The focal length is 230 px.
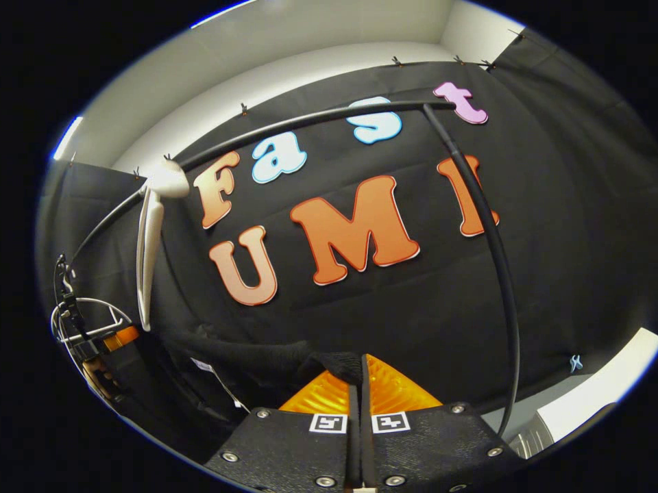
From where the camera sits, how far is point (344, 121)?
75.1 centimetres

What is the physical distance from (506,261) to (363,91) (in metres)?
0.985

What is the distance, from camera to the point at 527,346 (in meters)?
0.532

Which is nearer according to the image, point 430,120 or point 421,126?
point 430,120

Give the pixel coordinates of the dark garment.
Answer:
(242, 355)

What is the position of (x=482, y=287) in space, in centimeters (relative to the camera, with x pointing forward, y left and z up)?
(59.8, -51.4, -15.6)

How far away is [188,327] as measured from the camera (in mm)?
838

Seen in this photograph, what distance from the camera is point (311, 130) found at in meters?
0.794

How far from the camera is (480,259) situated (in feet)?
1.972

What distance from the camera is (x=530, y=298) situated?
0.541 meters

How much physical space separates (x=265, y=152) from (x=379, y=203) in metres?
0.565

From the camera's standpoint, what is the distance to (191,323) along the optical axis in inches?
33.81

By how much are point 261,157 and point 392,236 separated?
2.188ft

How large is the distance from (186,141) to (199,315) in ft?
4.046

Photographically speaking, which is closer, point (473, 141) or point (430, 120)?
point (430, 120)

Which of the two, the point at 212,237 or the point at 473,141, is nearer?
the point at 473,141

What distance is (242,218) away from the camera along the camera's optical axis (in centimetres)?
82.7

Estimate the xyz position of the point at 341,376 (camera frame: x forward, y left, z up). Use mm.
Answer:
(102, -5, -82)
